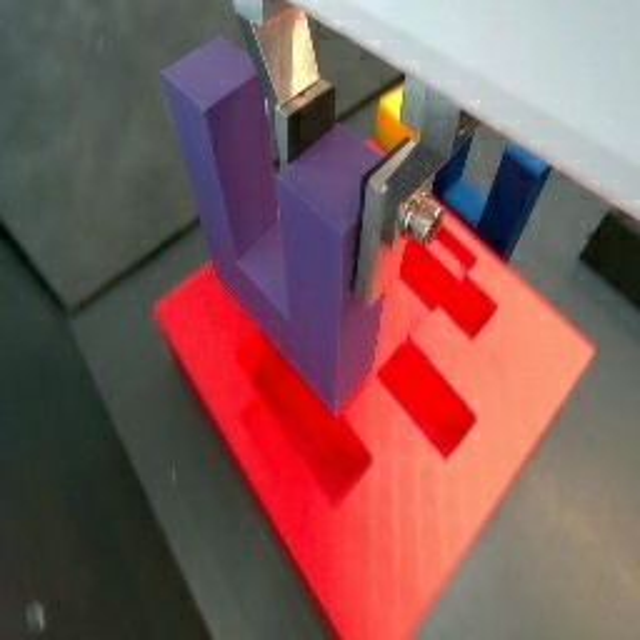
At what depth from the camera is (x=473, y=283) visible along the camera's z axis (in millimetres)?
305

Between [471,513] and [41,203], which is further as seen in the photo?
[41,203]

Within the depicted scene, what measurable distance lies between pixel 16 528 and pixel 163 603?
91mm

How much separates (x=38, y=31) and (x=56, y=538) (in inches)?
12.04

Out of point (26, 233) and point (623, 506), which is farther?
point (26, 233)

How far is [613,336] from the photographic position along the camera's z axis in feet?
1.14

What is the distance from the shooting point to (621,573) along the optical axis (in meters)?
0.27

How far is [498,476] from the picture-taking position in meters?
0.24

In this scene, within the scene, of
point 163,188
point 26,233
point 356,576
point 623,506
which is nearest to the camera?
point 356,576

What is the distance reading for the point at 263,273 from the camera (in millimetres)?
202

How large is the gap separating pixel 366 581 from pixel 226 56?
210 mm

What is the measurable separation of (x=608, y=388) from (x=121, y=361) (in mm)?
413

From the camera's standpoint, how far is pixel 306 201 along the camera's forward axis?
12.8cm

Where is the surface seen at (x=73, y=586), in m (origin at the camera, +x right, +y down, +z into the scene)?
(-0.112, 0.093, 0.182)

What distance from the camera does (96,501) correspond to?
0.23 meters

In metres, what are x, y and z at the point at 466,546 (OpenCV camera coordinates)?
(0.088, 0.096, 0.223)

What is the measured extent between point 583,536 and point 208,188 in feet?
1.00

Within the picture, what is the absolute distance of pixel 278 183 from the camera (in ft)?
0.44

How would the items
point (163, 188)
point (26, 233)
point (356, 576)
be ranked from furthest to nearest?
1. point (163, 188)
2. point (26, 233)
3. point (356, 576)

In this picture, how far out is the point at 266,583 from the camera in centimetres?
26.2

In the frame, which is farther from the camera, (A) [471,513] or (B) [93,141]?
(B) [93,141]

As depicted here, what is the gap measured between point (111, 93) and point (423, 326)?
31.2 cm

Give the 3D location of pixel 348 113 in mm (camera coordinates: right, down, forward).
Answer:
(45, -194, 482)
